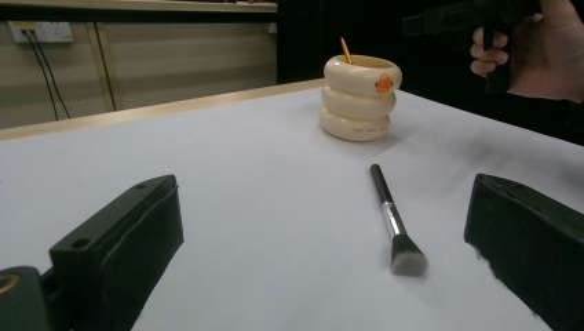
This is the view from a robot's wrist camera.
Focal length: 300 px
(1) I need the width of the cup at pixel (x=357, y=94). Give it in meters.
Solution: About 0.096 m
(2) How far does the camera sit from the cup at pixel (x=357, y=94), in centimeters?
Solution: About 37.0 cm
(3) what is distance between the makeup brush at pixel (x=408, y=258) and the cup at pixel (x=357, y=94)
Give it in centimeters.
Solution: About 22.2 cm
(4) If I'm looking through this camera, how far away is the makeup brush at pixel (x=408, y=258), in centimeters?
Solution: About 20.9 cm
